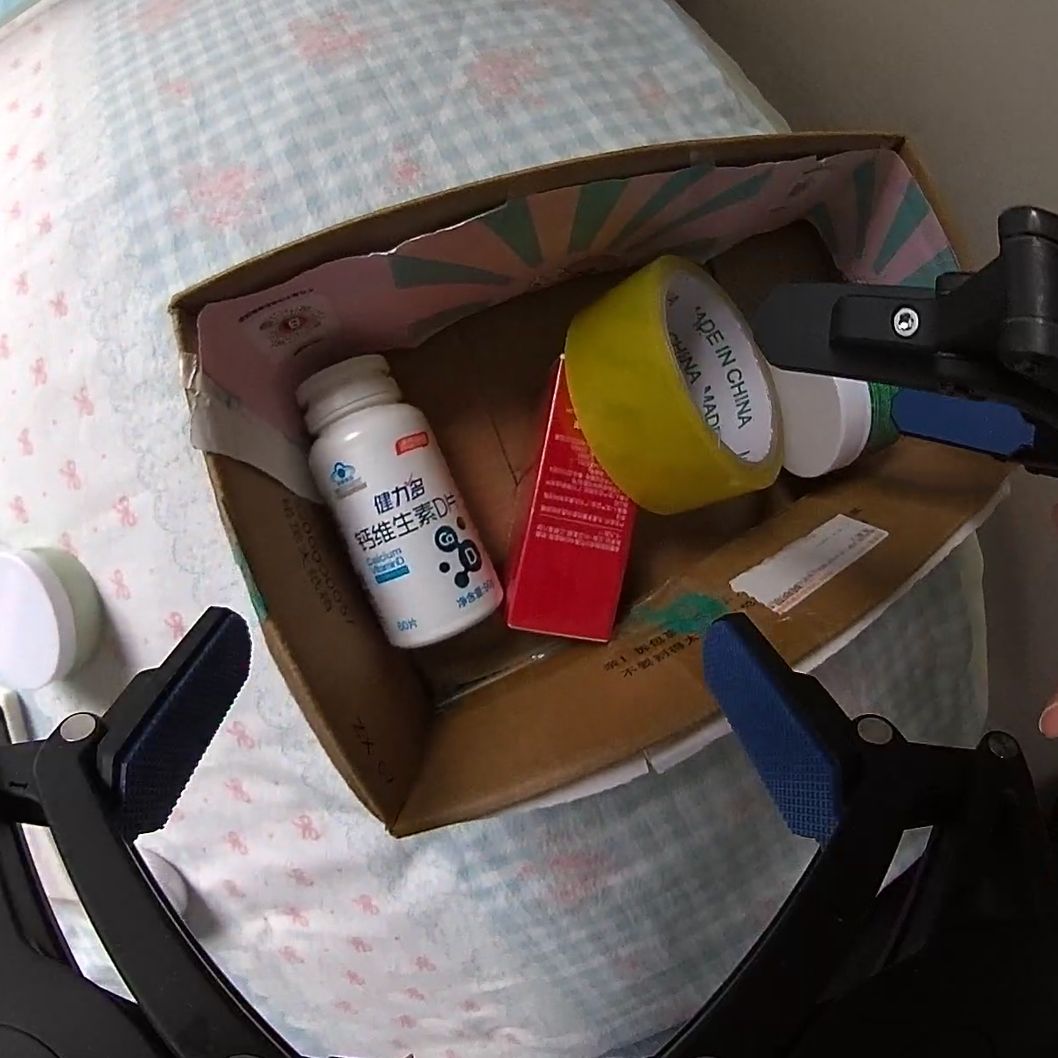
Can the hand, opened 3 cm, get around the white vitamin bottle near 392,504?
no
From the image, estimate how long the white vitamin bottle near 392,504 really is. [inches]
I'd say 4.2 in.
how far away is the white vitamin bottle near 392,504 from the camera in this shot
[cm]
It's 18.3 cm away.
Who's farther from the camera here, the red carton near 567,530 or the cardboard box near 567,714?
Looks like the red carton.
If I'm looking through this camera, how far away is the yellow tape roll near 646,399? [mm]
Roughly 170 mm.
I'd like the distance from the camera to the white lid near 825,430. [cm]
19.3 cm from the camera.
